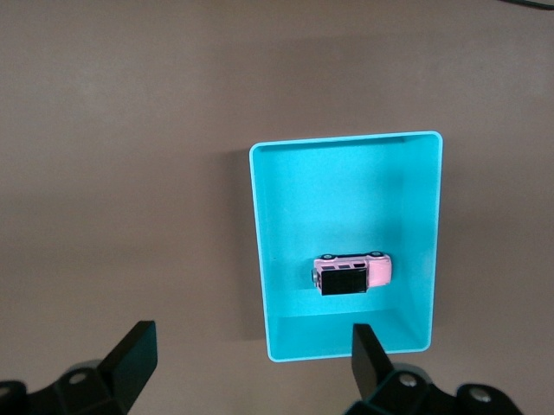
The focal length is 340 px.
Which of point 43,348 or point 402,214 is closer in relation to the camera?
point 402,214

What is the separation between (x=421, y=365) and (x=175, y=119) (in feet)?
1.974

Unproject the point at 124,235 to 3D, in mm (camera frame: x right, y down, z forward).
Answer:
(-252, 44, 543)

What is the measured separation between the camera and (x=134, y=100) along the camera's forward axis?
19.33 inches

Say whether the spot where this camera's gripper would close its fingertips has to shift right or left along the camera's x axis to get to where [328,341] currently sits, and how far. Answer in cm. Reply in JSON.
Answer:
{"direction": "right", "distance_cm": 8.7}

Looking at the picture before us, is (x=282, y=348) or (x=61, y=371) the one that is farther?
(x=61, y=371)

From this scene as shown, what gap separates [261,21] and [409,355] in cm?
60.8

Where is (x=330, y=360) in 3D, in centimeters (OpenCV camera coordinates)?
(9.3, 27.5, 60.6)

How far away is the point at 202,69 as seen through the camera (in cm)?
48.1

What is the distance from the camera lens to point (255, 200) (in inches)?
16.40

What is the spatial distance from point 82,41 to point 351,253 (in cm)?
51.0

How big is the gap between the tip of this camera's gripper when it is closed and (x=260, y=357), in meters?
0.487

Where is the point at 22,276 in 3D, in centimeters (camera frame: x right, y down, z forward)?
(-43.3, 11.4, 55.9)

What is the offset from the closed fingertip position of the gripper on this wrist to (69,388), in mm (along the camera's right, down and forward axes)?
(-53, -5, -63)

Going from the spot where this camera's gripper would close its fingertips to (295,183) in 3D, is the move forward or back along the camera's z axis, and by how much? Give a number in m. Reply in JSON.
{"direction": "forward", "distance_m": 0.358}

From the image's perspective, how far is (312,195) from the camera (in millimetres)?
527

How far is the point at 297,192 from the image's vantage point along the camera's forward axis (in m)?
0.525

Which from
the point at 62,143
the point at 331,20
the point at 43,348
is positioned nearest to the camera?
the point at 331,20

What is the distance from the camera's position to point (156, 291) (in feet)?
1.865

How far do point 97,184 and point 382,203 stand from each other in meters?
0.448

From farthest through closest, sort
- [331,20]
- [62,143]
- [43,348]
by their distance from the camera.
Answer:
1. [43,348]
2. [62,143]
3. [331,20]

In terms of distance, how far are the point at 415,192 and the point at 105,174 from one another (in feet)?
1.534

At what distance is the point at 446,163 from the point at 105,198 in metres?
0.538

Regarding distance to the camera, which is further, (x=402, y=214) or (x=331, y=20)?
(x=402, y=214)

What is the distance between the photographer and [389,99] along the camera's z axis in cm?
49.4

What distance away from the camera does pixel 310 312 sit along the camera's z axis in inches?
22.75

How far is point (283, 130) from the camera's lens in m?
0.504
